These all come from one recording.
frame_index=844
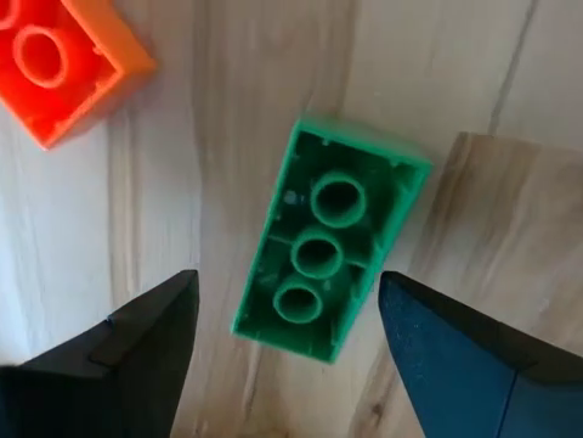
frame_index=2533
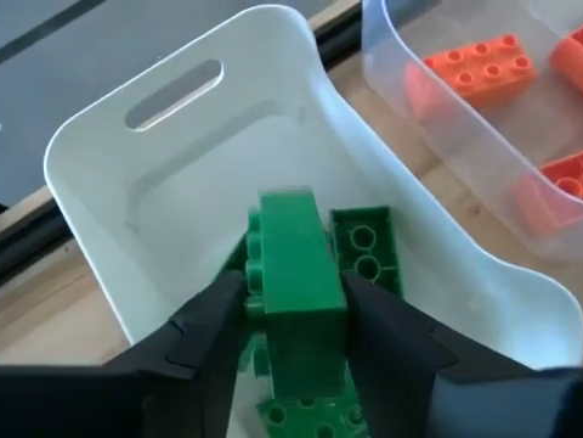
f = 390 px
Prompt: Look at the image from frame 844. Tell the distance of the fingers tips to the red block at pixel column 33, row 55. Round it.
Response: ~9 cm

